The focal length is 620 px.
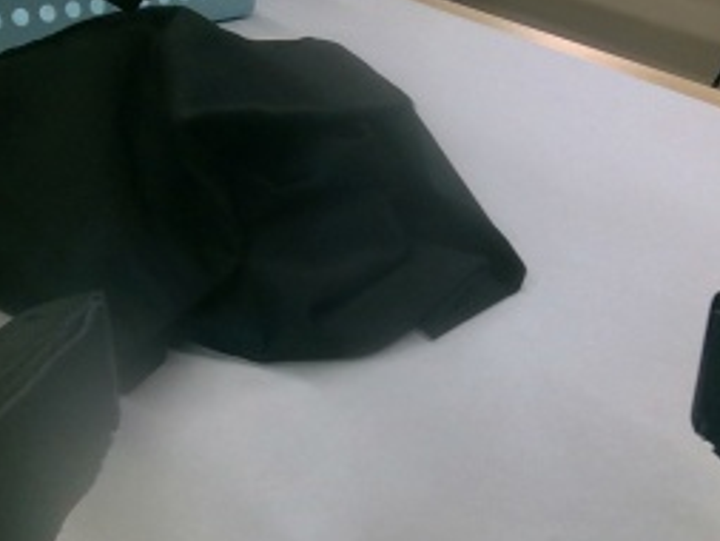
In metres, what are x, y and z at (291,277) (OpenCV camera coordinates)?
(-0.022, 0.002, 0.197)

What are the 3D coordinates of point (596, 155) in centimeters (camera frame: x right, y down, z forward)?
(12.0, -5.9, 31.7)

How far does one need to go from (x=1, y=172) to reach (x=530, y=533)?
17.9 cm

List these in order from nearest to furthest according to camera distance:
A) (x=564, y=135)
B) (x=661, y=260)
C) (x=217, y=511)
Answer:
(x=217, y=511) < (x=661, y=260) < (x=564, y=135)

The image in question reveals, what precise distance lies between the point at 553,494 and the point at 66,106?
0.185 metres

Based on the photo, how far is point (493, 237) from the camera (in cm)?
22.6

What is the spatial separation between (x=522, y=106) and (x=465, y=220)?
0.533 ft

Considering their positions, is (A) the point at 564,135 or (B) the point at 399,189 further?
(A) the point at 564,135

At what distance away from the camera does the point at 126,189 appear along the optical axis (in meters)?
0.190

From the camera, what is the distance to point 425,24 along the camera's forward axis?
0.462m

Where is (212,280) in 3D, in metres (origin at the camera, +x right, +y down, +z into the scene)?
(-0.045, 0.003, 0.188)

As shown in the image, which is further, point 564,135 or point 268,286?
point 564,135

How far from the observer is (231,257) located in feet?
0.625

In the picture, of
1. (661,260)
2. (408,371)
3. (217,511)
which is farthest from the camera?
(661,260)

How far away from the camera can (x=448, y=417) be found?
0.179m

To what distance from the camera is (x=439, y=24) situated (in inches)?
18.28

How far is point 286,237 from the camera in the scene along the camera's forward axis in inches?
8.08

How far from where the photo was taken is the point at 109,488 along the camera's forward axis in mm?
153

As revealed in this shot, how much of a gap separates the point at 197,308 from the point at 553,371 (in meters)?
0.113

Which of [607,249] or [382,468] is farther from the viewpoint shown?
[607,249]

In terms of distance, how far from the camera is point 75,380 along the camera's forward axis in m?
0.078

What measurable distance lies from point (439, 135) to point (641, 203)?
0.103 metres

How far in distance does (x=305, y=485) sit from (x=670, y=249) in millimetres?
182
